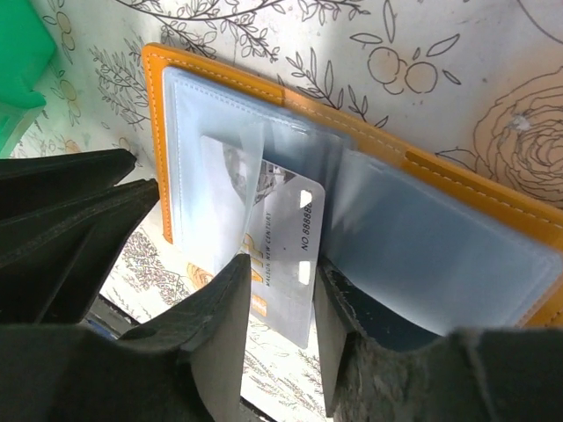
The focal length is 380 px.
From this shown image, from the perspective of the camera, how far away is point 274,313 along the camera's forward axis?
0.167m

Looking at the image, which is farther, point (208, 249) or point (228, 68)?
point (208, 249)

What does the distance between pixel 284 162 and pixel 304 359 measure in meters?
0.117

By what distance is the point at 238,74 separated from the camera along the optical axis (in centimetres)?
12.6

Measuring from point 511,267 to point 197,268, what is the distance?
0.159 m

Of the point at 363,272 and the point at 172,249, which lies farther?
the point at 172,249

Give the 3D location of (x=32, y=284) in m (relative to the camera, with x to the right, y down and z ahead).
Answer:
(-0.099, 0.029, 0.150)

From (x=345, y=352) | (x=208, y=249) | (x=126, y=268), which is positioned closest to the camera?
(x=345, y=352)

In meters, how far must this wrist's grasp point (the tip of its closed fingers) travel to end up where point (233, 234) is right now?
0.023

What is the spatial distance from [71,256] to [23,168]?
1.59 inches

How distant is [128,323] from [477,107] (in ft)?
1.055

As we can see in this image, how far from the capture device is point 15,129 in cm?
17.9

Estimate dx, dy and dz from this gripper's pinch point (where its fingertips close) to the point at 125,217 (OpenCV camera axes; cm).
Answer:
(-7.1, -1.7, 2.3)

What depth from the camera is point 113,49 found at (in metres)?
0.160

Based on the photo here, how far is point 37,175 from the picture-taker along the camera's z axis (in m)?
0.157

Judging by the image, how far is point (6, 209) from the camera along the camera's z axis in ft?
0.512

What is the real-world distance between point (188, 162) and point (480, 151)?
0.105 meters

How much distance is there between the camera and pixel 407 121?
0.346ft

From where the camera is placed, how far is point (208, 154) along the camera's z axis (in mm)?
143

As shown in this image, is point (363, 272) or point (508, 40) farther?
point (363, 272)

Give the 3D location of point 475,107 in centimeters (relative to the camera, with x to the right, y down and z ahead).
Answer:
(4.8, -2.6, 9.4)

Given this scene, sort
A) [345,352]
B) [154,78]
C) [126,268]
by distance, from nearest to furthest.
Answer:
[345,352] → [154,78] → [126,268]

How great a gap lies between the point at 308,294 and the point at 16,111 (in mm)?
145

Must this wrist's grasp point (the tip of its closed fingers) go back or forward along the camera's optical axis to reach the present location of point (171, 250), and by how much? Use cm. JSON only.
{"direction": "forward", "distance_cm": 7.2}

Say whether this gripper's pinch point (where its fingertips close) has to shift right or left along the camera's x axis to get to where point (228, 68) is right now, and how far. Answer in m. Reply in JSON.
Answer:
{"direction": "left", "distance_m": 0.018}

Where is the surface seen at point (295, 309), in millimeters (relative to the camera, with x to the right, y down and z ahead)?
(6, 41, 157)

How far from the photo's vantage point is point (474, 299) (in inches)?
4.23
